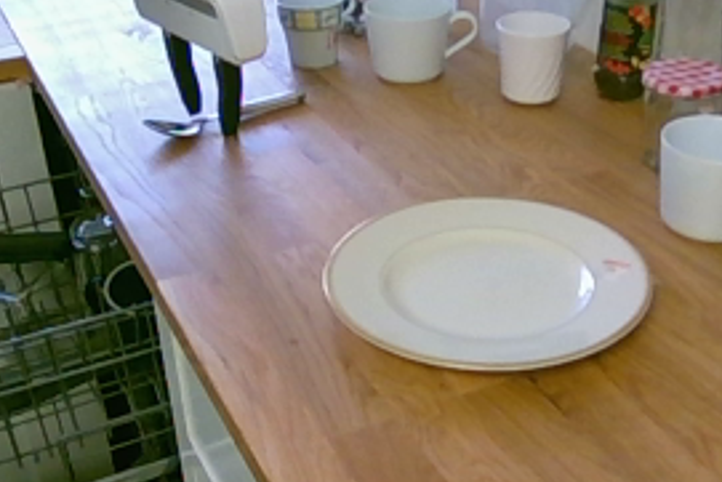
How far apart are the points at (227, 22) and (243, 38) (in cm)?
2.2
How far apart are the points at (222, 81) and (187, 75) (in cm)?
9.3
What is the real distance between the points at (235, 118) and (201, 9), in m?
0.118
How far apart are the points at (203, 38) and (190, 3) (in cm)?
3.6
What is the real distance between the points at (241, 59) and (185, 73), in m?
0.148
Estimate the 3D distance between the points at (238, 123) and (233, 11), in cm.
14.4
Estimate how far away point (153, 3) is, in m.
1.074
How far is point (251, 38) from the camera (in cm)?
98.3
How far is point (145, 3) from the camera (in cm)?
108.8
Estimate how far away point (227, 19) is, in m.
0.961
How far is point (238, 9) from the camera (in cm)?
96.4
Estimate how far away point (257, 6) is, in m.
0.976
